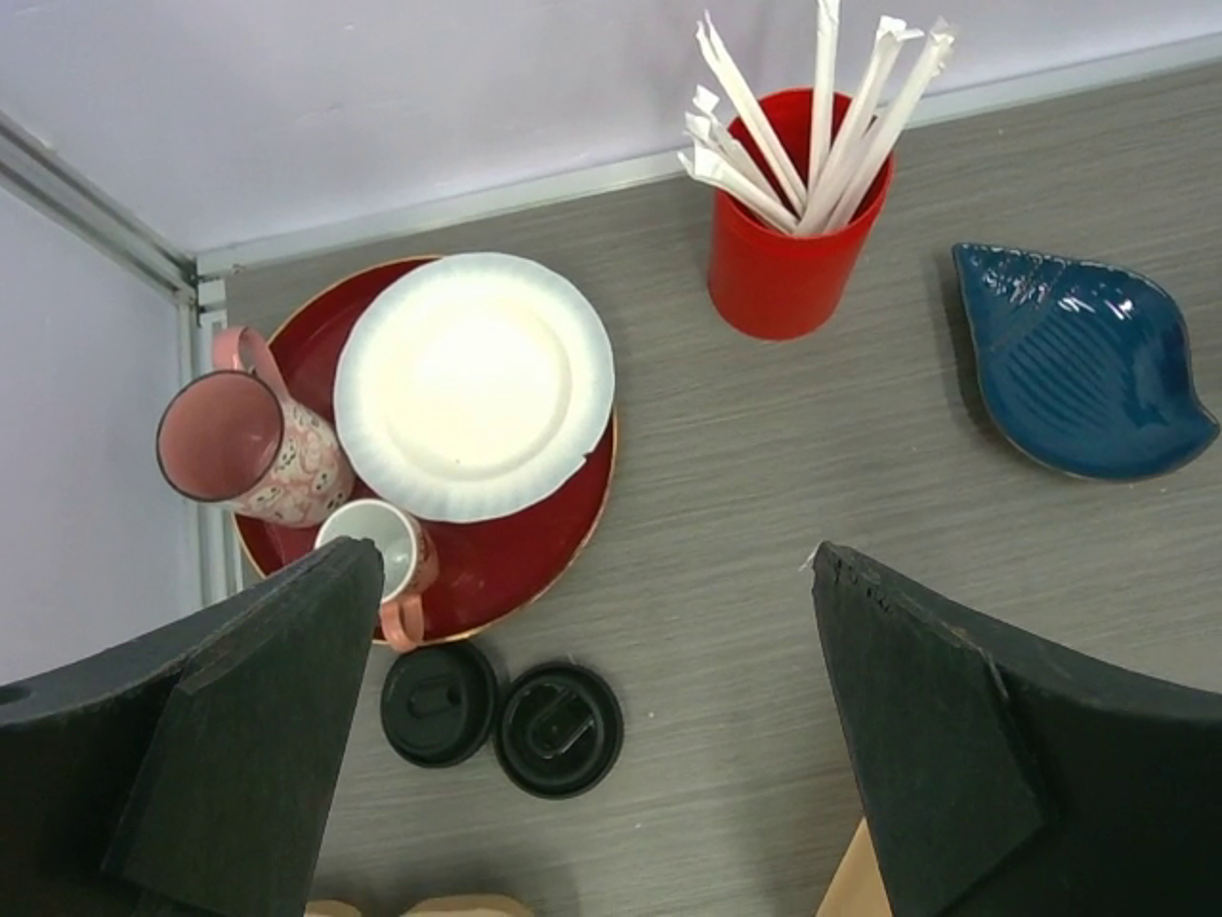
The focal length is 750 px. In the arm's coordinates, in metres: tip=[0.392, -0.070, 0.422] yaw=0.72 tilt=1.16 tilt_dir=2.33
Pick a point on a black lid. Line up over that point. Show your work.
Black lid: at (562, 721)
Spot straight below the gripper: (654, 642)
Gap right in the picture ≈ -0.062 m
Gap up in the picture ≈ -0.052 m
Picture right, in the arm's axes = (cos(yaw), sin(yaw)) = (cos(0.72), sin(0.72)) = (0.752, 0.659)
Picture up, in the arm's axes = (-sin(yaw), cos(yaw)) = (-0.659, 0.752)
Move = gap right * picture right + gap up * picture up = -0.062 * (0.752, 0.659) + (-0.052) * (-0.659, 0.752) = (-0.012, -0.080) m
Target = tip + move = (0.392, -0.070) + (-0.012, -0.080) = (0.380, -0.150) m
Length of the move = sqrt((-0.012)^2 + (-0.080)^2) = 0.081 m
Lined up before the move (within 0.02 m)? 0.081 >= 0.02, so no
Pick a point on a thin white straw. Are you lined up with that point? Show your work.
Thin white straw: at (711, 42)
Spot straight below the gripper: (654, 642)
Gap right in the picture ≈ 0.045 m
Gap up in the picture ≈ 0.313 m
Picture right, in the arm's axes = (cos(yaw), sin(yaw)) = (cos(0.72), sin(0.72)) = (0.752, 0.659)
Picture up, in the arm's axes = (-sin(yaw), cos(yaw)) = (-0.659, 0.752)
Move = gap right * picture right + gap up * picture up = 0.045 * (0.752, 0.659) + 0.313 * (-0.659, 0.752) = (-0.172, 0.265) m
Target = tip + move = (0.392, -0.070) + (-0.172, 0.265) = (0.220, 0.195) m
Length of the move = sqrt((-0.172)^2 + 0.265^2) = 0.316 m
Lined up (within 0.02 m)? 0.316 >= 0.02, so no
